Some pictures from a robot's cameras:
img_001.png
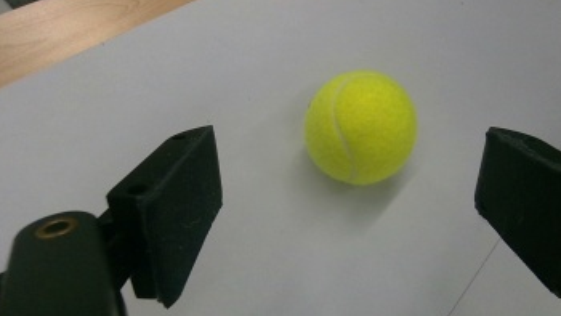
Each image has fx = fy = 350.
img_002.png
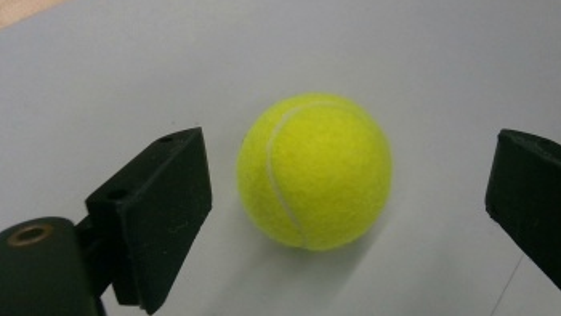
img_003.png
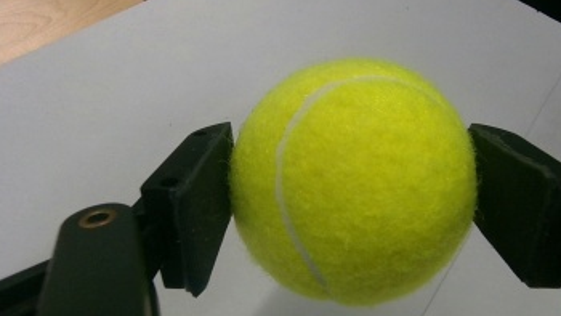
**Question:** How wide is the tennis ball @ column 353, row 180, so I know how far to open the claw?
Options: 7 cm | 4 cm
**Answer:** 7 cm

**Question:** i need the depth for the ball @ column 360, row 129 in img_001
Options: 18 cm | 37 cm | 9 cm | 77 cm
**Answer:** 18 cm

